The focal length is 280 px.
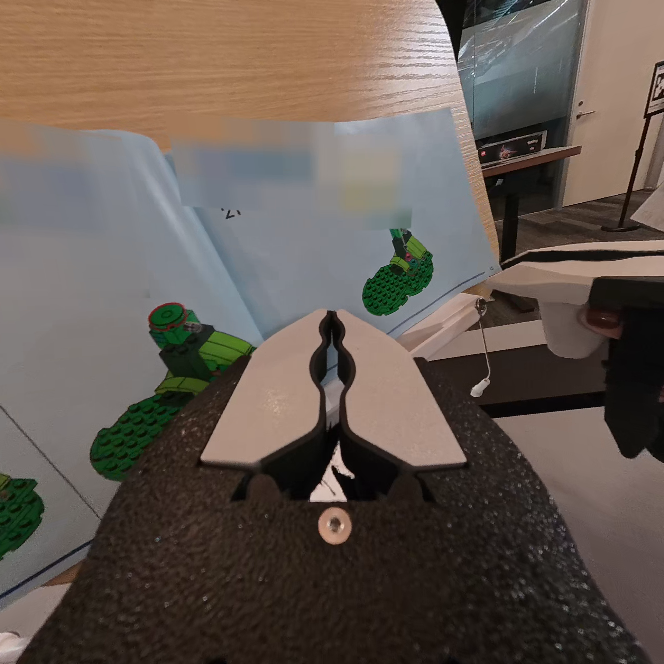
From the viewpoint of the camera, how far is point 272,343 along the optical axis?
0.102m

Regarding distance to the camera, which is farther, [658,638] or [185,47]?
[658,638]

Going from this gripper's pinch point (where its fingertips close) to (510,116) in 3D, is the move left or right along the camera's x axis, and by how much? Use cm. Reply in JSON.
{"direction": "right", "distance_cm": 189.7}

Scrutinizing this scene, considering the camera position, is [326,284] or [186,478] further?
[326,284]

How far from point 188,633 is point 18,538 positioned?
4.35 inches

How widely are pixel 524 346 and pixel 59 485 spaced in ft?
1.548

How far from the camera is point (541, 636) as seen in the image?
0.038 metres

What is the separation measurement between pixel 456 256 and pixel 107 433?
224 millimetres

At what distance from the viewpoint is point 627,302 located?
0.133 m

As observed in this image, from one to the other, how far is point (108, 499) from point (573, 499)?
1.029 ft

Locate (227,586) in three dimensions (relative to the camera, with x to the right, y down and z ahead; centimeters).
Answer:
(-1.6, 3.9, 4.2)

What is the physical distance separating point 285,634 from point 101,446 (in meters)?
0.103

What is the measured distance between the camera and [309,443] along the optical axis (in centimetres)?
6.8

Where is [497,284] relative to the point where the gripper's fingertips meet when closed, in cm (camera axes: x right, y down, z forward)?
(10.8, -2.2, 3.8)

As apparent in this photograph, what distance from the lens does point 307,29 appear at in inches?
5.67

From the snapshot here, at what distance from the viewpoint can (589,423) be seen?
277 millimetres

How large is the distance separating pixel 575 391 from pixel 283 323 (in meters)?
0.349

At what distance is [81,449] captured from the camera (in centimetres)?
10.2

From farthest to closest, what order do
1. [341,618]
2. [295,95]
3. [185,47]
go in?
[295,95] → [185,47] → [341,618]

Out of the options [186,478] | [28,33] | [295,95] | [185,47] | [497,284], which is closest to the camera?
[186,478]

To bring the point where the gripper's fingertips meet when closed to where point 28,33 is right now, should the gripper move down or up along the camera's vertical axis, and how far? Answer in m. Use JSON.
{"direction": "up", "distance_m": 0.093}

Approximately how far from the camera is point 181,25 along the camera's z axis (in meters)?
0.117

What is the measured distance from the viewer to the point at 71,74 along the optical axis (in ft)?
0.330

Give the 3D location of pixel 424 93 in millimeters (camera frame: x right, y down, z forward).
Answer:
(62, -161, 188)

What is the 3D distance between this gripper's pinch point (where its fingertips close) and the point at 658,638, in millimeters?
263

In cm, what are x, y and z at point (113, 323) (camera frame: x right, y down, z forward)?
(-8.1, -0.3, 10.3)

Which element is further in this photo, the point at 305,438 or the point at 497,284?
the point at 497,284
